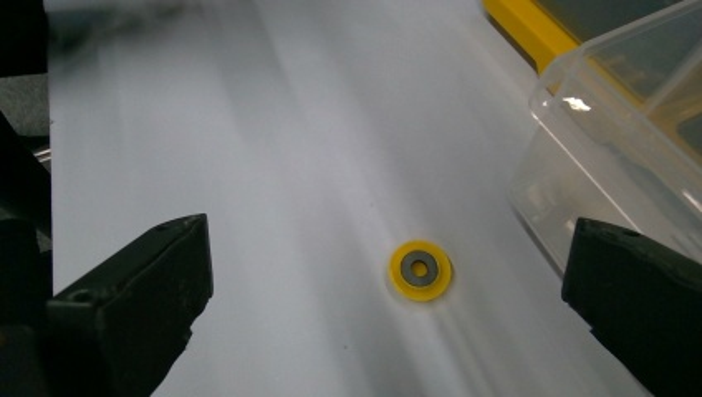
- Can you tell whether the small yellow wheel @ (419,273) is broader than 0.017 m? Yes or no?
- yes
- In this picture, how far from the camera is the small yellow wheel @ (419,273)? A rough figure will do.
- Approximately 7 in.
